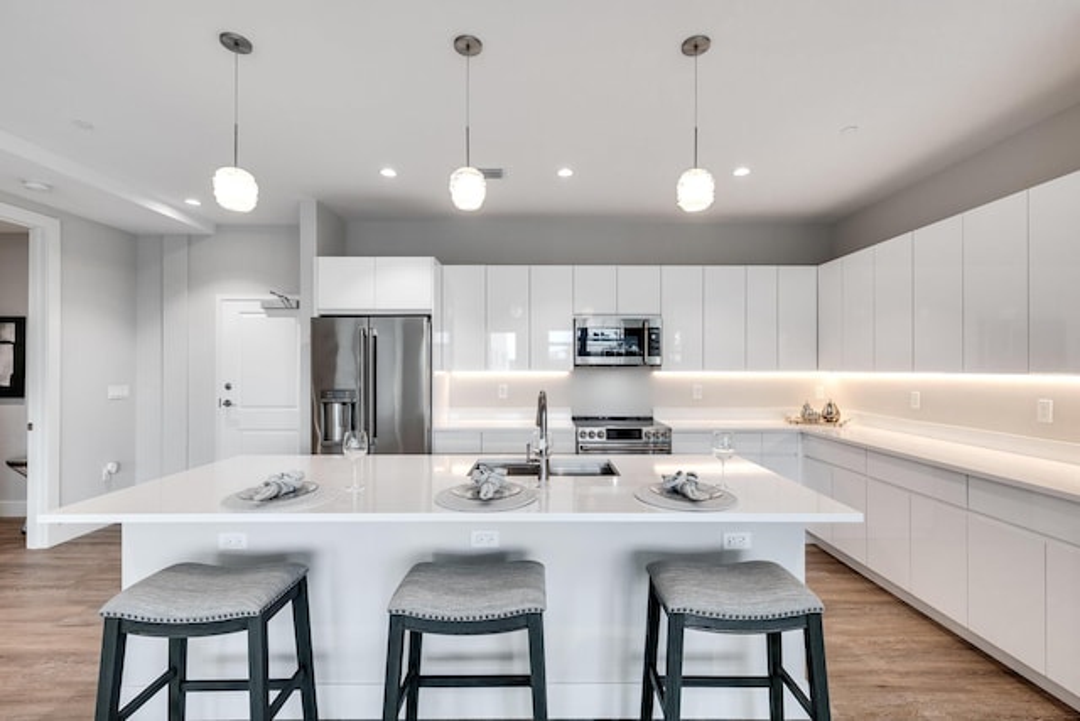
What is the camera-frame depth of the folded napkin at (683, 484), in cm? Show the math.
Opposite edges: (662, 478), (712, 493)
Physical size across the line of sight ≈ 18.4 cm
Apparent size = √((712 - 662)² + (493 - 478)²) = 52 px
Focal length ≈ 500 px
Distance = focal length × physical size / apparent size = 500 × 18.4 / 52 = 176.9 cm
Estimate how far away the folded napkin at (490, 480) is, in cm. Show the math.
Opposite edges: (470, 482), (506, 482)
Physical size across the line of sight ≈ 12.5 cm
Apparent size = 506 - 470 = 36 px
Distance = focal length × physical size / apparent size = 500 × 12.5 / 36 = 173.6 cm
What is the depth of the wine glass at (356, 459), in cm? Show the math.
Opposite edges: (355, 430), (355, 493)
Physical size across the line of sight ≈ 24.3 cm
Apparent size = 493 - 430 = 63 px
Distance = focal length × physical size / apparent size = 500 × 24.3 / 63 = 192.9 cm
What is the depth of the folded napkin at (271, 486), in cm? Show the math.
Opposite edges: (240, 497), (305, 478)
Physical size across the line of sight ≈ 23.4 cm
Apparent size = √((305 - 240)² + (497 - 478)²) = 68 px
Distance = focal length × physical size / apparent size = 500 × 23.4 / 68 = 172.1 cm
